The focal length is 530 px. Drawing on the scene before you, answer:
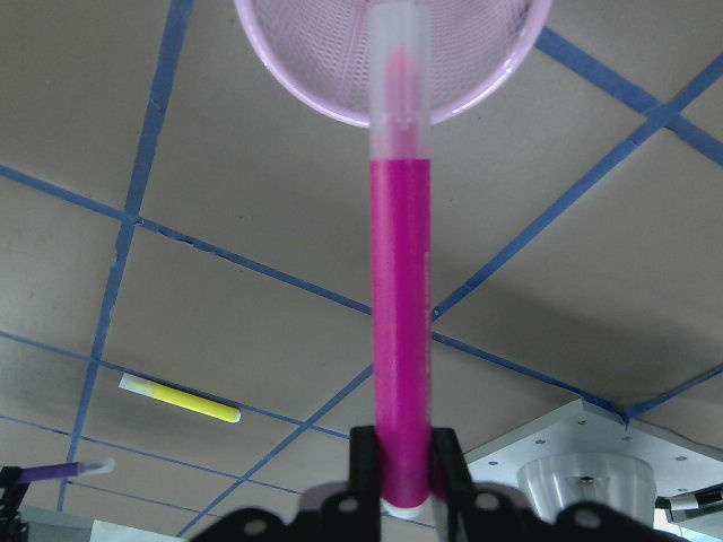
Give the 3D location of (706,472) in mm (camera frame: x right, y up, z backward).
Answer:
(380, -224, -579)

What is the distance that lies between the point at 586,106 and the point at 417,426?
0.693 feet

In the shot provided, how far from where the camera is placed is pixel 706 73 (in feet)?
0.835

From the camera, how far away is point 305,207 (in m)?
0.346

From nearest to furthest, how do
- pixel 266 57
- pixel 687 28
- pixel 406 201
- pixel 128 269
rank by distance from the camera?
pixel 406 201, pixel 266 57, pixel 687 28, pixel 128 269

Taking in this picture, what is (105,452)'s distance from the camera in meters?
0.744

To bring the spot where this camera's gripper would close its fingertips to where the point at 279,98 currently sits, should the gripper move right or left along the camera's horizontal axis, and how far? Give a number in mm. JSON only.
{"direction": "left", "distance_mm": 58}

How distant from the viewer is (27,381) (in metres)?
0.589

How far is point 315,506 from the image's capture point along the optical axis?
12.0 centimetres

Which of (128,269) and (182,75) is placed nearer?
(182,75)

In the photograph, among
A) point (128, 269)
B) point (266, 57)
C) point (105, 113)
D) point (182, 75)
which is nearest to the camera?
point (266, 57)

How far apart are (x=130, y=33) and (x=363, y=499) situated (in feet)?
0.839

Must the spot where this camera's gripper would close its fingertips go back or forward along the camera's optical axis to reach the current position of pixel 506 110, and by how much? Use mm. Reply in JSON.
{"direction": "forward", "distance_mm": 120}

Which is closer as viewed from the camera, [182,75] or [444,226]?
[182,75]

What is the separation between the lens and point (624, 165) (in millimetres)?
299

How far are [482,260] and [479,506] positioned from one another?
0.892ft

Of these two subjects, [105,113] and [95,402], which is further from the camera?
[95,402]

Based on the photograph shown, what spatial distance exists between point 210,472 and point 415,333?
73.4 centimetres

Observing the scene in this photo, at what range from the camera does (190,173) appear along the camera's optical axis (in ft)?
1.092

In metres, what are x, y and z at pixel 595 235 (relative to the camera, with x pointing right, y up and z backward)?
(0.151, 0.023, -0.342)

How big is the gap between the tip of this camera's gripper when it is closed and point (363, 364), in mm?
336

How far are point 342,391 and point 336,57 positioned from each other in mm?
406

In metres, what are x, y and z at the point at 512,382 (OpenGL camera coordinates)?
(0.139, -0.104, -0.493)

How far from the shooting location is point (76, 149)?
1.071 ft

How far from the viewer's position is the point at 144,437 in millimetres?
687

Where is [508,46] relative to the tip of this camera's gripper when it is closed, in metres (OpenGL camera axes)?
(0.033, 0.126, -0.001)

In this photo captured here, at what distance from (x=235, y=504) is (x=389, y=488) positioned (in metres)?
0.839
